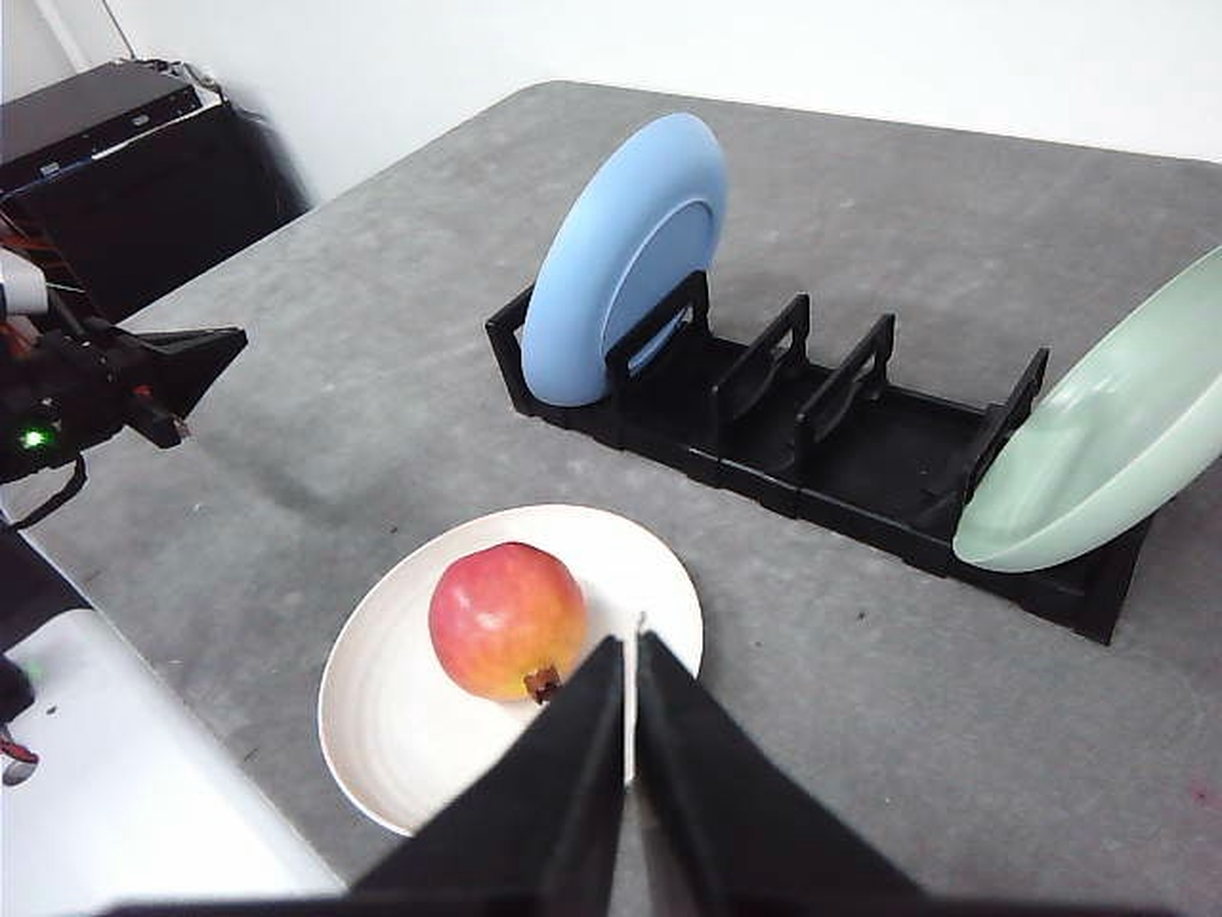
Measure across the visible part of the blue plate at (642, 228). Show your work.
Physical size: about 17.8 cm
Opposite edges: (525, 376), (715, 141)
Size in pixels = sqrt((715 - 525)^2 + (376 - 141)^2) = 302 px
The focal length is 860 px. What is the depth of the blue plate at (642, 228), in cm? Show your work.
Depth = focal length * physical size / size in pixels = 860 * 17.8 / 302 = 50.7 cm
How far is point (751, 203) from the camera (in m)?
0.78
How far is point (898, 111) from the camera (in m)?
0.83
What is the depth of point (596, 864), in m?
0.09
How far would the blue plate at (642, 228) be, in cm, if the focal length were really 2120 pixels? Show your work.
Depth = focal length * physical size / size in pixels = 2120 * 17.8 / 302 = 125.0 cm
